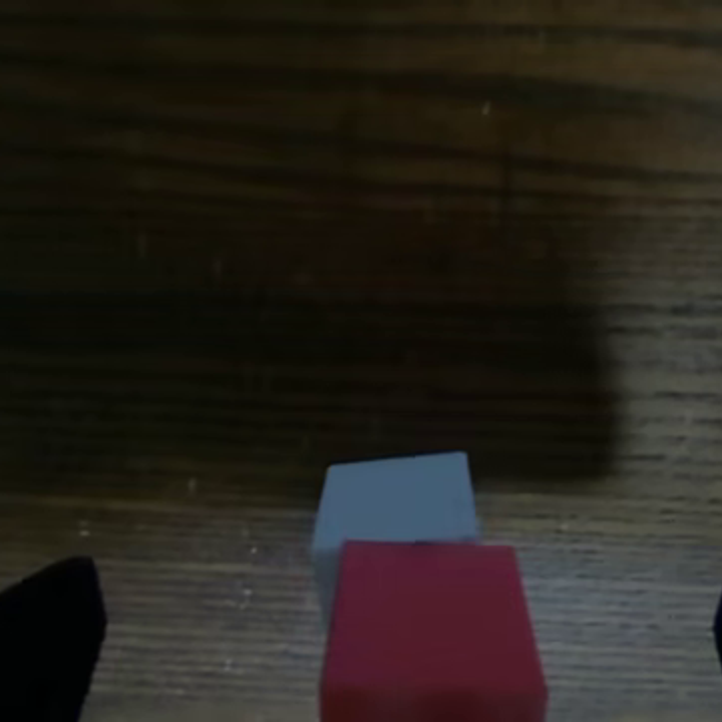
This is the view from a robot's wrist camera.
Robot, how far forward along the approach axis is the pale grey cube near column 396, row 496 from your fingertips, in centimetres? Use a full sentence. In the gripper's forward direction, the gap from the tips to the pale grey cube near column 396, row 496 measures 1.7 cm.
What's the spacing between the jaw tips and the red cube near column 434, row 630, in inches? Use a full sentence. Distance from the claw tips to the red cube near column 434, row 630 is estimated at 0.8 in.
